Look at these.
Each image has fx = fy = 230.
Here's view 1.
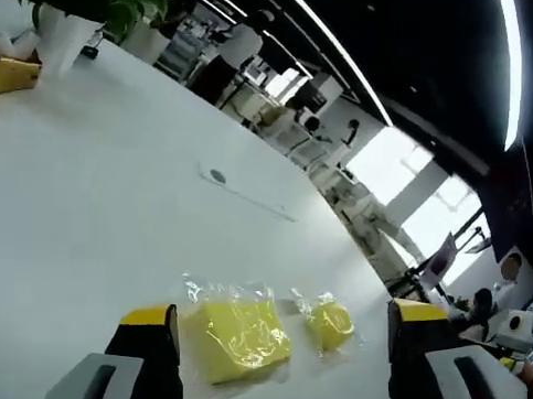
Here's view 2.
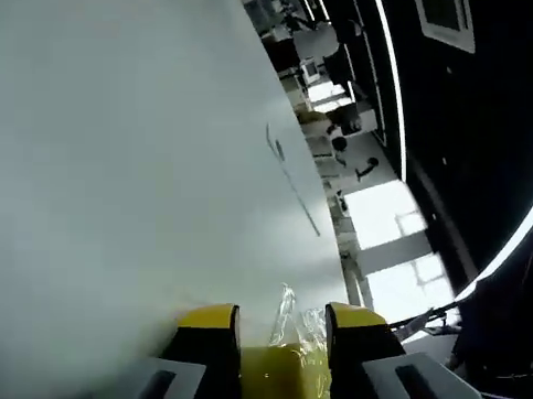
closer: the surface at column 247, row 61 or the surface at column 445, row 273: the surface at column 247, row 61
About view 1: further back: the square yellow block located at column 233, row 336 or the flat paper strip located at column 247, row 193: the flat paper strip
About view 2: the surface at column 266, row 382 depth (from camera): 3.6 in
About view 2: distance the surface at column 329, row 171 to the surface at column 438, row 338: 159.0 in
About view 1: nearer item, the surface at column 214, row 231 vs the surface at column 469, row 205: the surface at column 214, row 231
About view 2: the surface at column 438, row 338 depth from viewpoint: 119.9 in
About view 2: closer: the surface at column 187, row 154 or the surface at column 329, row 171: the surface at column 187, row 154
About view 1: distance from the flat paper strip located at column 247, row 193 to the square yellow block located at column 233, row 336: 15.0 in
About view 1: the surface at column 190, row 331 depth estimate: 7.3 in
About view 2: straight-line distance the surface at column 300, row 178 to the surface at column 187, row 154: 16.8 in
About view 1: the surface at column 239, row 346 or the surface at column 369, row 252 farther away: the surface at column 369, row 252
